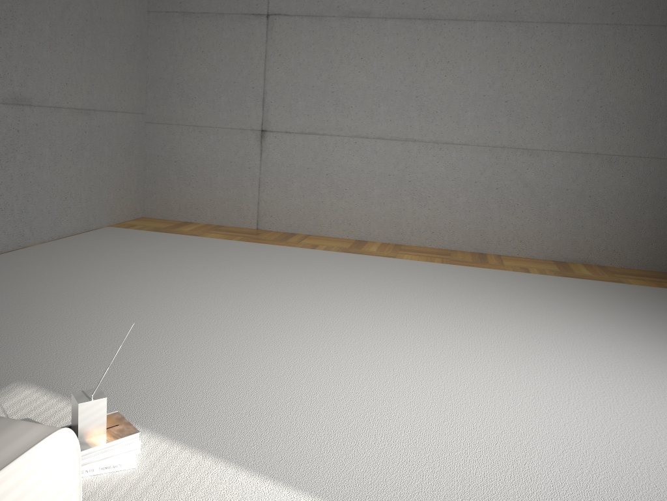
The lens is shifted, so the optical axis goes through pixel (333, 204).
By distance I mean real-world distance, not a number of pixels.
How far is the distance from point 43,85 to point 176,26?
1.87 m

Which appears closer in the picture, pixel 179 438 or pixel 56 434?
pixel 56 434

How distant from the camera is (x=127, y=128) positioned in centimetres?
621

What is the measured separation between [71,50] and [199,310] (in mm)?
3058

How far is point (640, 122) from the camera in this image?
5479mm

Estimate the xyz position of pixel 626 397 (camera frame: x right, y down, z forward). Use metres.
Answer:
(1.39, 0.91, 2.72)

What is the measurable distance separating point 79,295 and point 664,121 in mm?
5244

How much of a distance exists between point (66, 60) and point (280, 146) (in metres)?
2.22

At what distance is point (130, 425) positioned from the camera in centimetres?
200

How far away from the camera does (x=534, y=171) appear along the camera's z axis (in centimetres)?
573

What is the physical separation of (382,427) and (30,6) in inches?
172

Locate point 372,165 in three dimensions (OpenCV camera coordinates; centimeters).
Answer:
(41, -41, 606)

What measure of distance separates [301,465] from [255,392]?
0.58m

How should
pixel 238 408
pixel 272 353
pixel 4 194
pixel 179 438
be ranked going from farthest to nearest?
pixel 4 194 > pixel 272 353 > pixel 238 408 > pixel 179 438

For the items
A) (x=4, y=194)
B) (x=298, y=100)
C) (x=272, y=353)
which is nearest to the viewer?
(x=272, y=353)

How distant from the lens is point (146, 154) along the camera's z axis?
658 centimetres

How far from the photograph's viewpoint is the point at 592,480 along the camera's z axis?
203cm

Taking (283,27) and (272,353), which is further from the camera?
(283,27)

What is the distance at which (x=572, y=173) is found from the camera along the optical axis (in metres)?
5.66

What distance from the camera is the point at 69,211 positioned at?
17.7 ft

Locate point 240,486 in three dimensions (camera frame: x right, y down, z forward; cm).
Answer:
(-30, 91, 186)

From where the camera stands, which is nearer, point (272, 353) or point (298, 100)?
point (272, 353)

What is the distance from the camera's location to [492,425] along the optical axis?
2.37m
